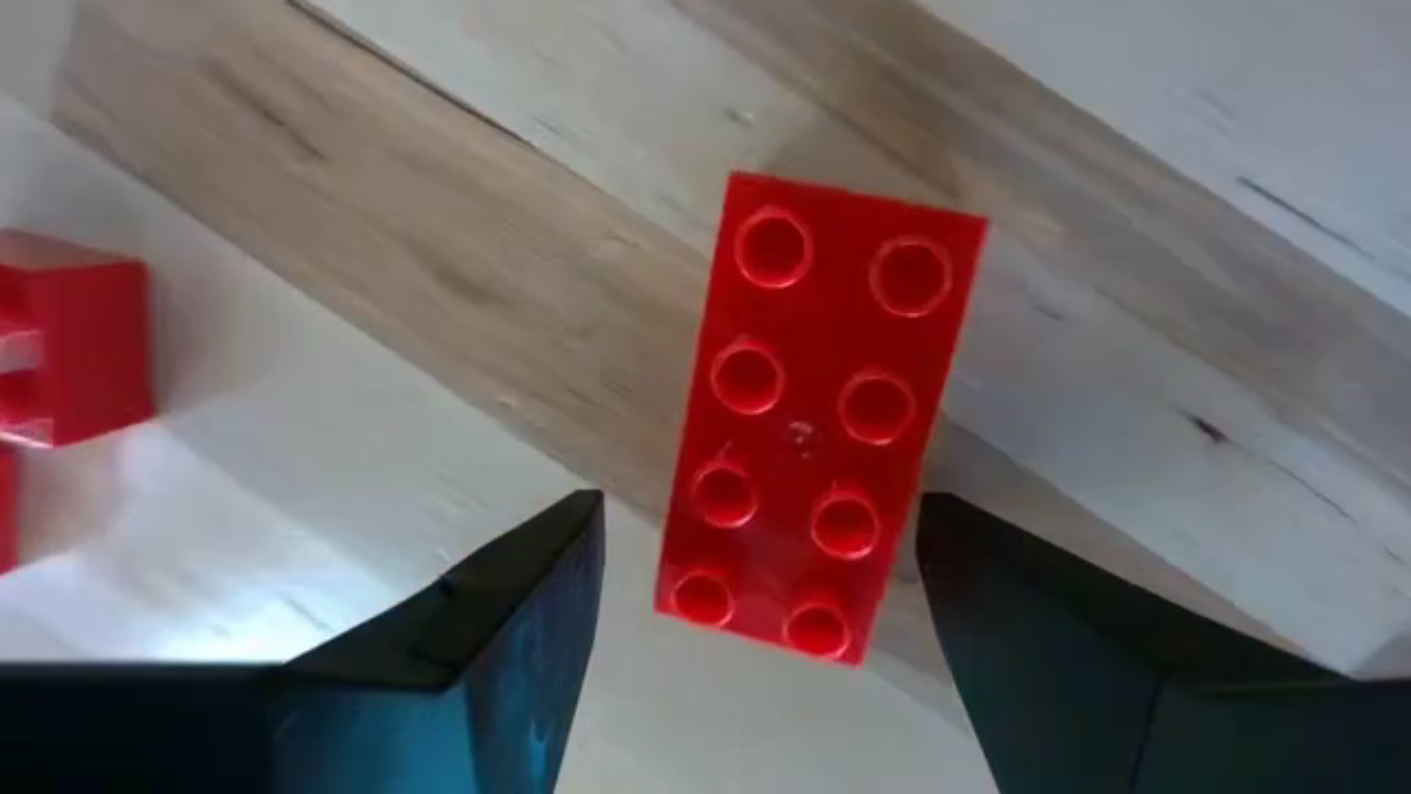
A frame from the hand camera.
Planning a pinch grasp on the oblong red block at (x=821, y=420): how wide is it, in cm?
3.1 cm
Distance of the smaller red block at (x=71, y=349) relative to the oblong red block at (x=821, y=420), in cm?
13.1 cm
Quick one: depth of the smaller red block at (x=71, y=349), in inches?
4.9 in
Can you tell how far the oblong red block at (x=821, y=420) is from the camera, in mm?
92 mm
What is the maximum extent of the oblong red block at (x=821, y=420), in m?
0.062 m
